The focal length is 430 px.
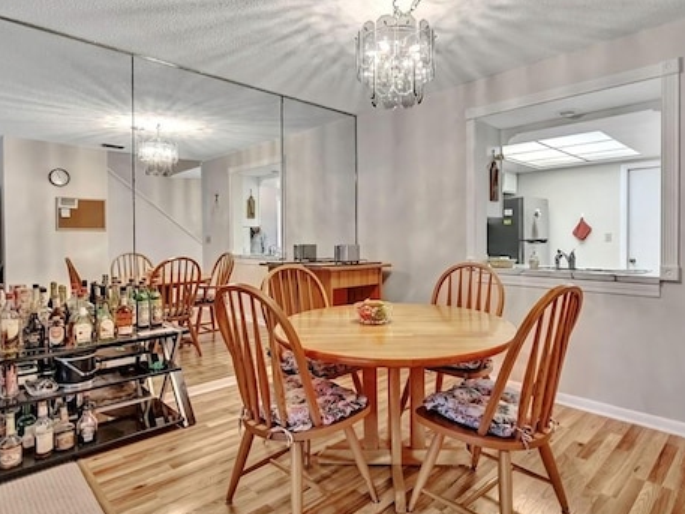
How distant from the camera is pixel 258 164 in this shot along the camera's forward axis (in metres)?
3.63

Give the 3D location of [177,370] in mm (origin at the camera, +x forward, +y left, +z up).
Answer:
(2571, 975, -671)

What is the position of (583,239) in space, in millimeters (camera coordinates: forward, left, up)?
(5568, -3155, 242)

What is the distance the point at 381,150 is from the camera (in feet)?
12.8

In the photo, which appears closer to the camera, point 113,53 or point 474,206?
point 113,53

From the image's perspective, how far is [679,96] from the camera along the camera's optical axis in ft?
7.59

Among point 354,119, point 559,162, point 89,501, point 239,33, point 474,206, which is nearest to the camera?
point 89,501

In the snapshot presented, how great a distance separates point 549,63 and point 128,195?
2.93 meters

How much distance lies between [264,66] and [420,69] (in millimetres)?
1394

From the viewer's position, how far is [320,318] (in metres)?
2.15

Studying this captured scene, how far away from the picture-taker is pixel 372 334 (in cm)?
178

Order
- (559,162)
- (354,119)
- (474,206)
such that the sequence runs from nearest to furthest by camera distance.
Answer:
(474,206) < (354,119) < (559,162)

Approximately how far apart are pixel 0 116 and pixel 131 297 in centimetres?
127

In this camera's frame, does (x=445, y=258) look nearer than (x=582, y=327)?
No

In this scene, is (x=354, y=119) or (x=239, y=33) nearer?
(x=239, y=33)

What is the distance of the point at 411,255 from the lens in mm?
3738

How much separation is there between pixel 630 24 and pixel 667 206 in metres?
1.04

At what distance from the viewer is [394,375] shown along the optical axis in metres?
1.81

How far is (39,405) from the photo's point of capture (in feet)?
7.14

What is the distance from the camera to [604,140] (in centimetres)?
419

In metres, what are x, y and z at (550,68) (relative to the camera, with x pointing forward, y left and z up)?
(2.81, -1.39, 1.26)

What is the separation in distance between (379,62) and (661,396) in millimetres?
2411

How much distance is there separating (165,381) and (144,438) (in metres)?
0.40
